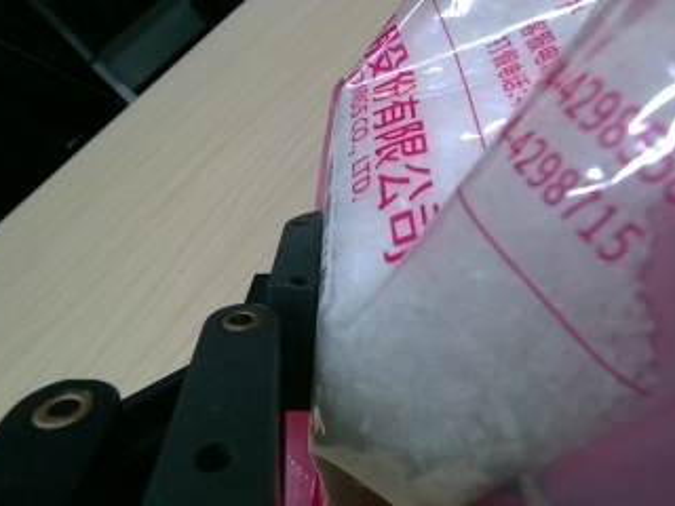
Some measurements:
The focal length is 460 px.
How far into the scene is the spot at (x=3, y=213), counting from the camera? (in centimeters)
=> 168
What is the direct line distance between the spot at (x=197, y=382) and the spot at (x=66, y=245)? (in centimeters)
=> 33
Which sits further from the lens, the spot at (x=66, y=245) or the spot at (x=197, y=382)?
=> spot at (x=66, y=245)
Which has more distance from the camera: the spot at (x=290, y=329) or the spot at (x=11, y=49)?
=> spot at (x=11, y=49)
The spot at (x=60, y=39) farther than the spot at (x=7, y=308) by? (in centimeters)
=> 101
